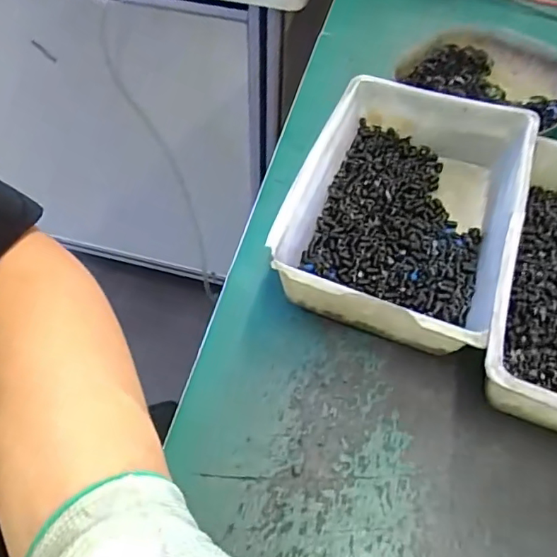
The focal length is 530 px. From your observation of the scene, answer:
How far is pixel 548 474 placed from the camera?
28.6cm

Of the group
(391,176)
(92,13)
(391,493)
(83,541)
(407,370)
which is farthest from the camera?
(92,13)

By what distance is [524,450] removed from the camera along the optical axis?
0.294 m

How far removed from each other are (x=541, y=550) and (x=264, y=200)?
27.8cm

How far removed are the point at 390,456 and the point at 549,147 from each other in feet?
0.776

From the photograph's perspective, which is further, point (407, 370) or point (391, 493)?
point (407, 370)

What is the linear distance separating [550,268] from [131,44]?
1.931 feet

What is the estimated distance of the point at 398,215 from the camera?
1.238 ft

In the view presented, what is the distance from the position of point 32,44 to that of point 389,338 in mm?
690

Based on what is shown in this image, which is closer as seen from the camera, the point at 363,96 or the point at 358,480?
the point at 358,480

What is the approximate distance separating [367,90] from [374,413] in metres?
0.244

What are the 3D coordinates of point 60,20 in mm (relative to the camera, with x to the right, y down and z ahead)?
(-288, -341, 695)

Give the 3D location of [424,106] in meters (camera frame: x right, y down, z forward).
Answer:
(0.110, -0.130, 0.398)

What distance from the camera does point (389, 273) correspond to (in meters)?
0.349

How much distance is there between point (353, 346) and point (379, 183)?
12.9 cm

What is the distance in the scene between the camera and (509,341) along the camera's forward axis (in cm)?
30.8

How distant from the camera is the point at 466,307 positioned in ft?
1.079

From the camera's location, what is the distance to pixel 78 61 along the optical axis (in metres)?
0.734

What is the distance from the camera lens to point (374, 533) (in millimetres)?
272

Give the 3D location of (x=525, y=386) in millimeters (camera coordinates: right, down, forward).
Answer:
(120, 53, 257)

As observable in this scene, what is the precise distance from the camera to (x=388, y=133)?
419mm

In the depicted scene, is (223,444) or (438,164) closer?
(223,444)

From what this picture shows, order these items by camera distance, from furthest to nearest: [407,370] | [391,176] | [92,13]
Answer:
[92,13] > [391,176] > [407,370]
